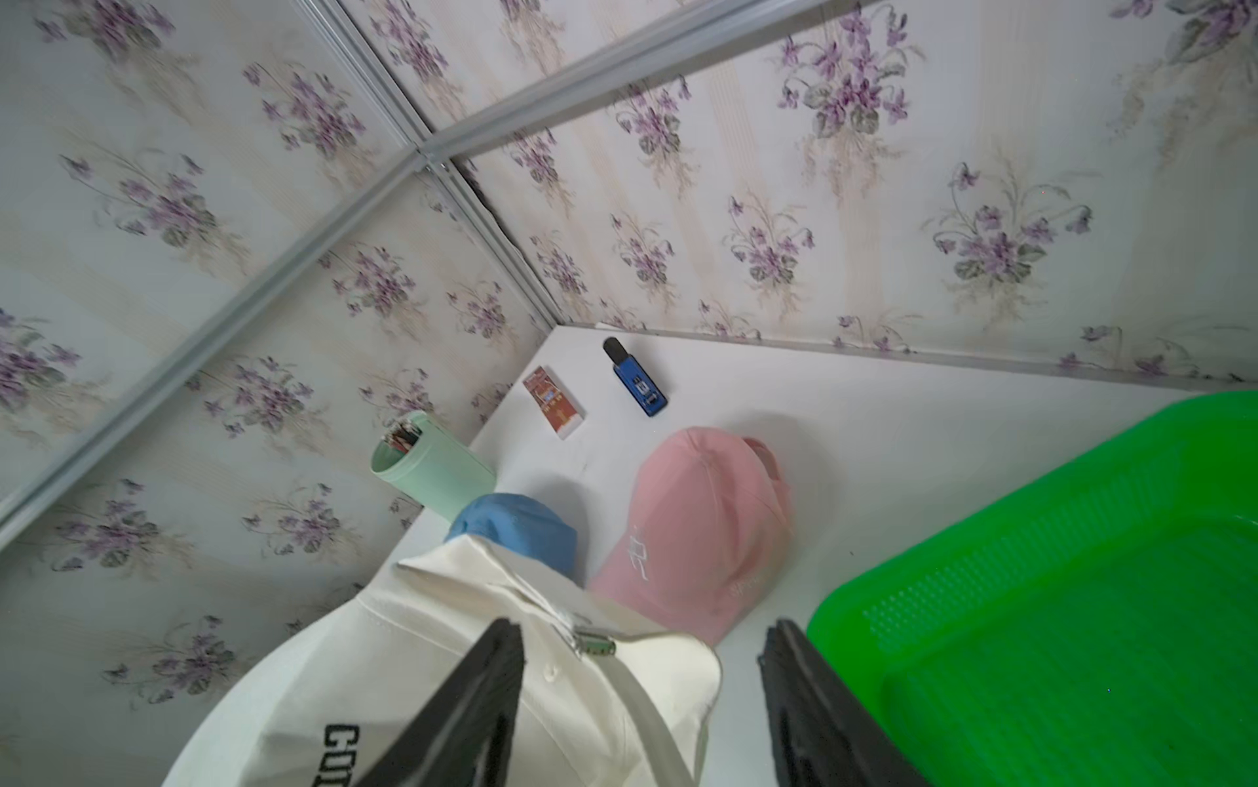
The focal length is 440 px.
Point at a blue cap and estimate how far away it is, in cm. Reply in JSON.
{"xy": [513, 520], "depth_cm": 53.1}
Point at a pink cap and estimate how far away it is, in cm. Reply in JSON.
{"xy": [692, 564], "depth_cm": 42.3}
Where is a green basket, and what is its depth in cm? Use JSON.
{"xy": [1046, 651], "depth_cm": 32.9}
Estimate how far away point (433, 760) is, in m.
0.064
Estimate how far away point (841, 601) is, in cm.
32.9
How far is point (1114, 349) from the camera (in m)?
0.430
